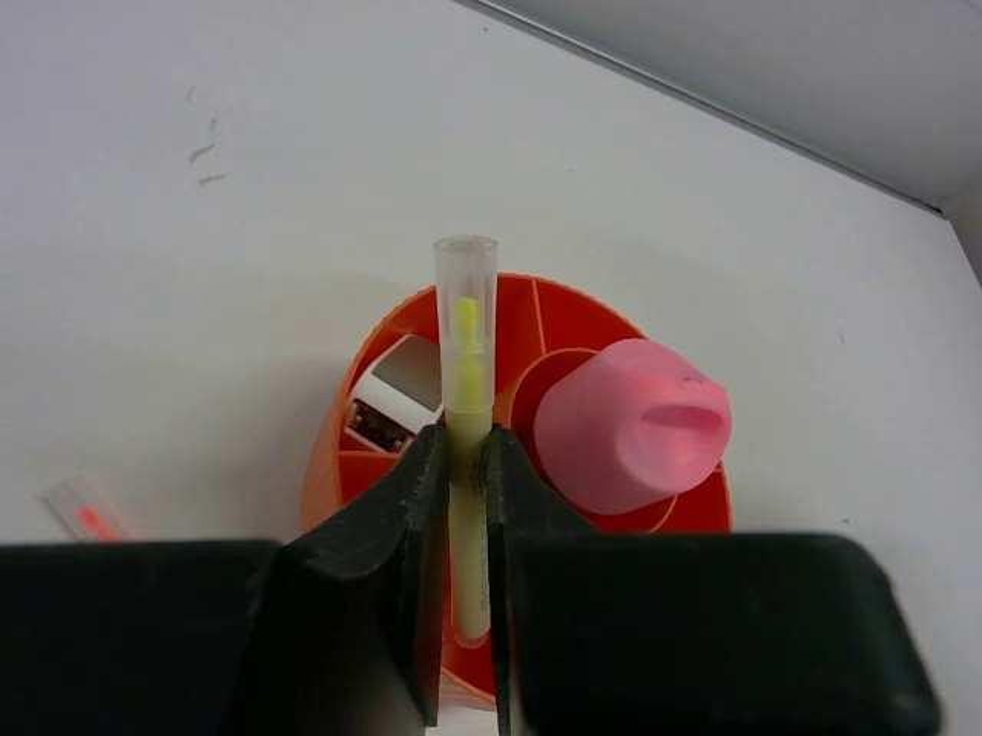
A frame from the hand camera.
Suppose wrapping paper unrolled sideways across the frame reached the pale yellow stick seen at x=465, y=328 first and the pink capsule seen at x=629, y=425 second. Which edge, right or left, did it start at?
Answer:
left
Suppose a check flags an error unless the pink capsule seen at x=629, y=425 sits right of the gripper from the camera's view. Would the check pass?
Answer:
yes
